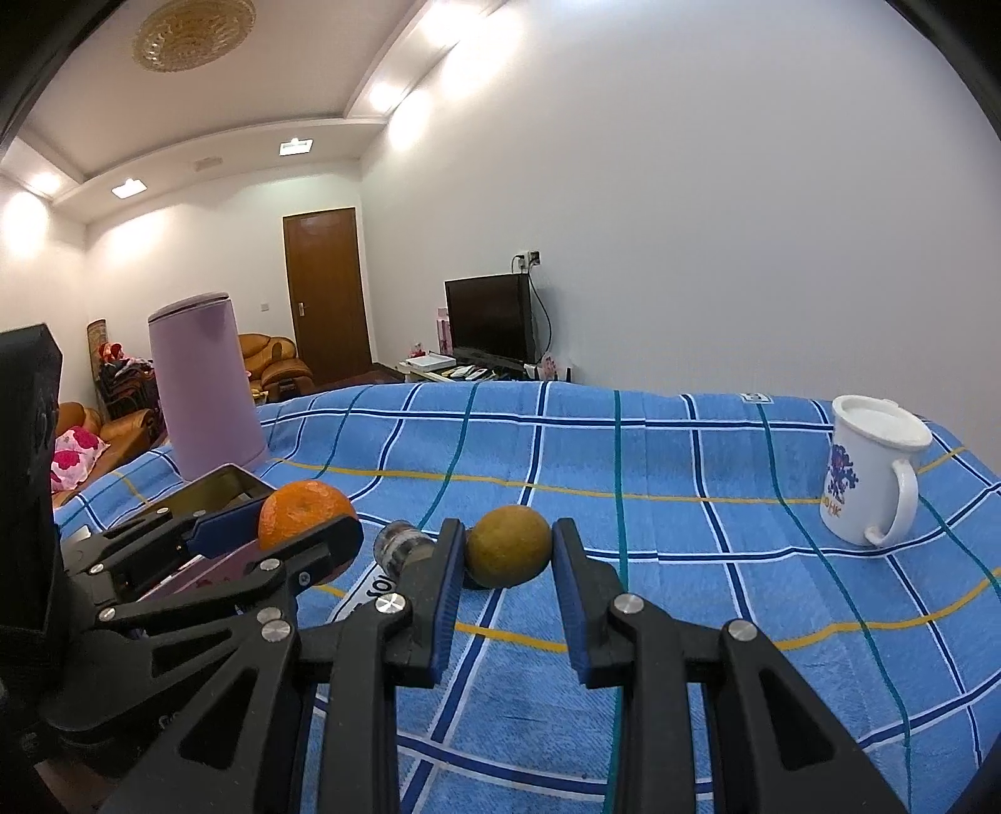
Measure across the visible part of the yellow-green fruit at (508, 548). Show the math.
Real span ≈ 2.5 cm
Edges: (508, 506), (508, 587)
Span in the image = 587 - 506 = 81 px
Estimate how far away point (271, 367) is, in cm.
314.2
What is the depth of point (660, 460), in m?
0.329
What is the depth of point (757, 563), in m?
0.207
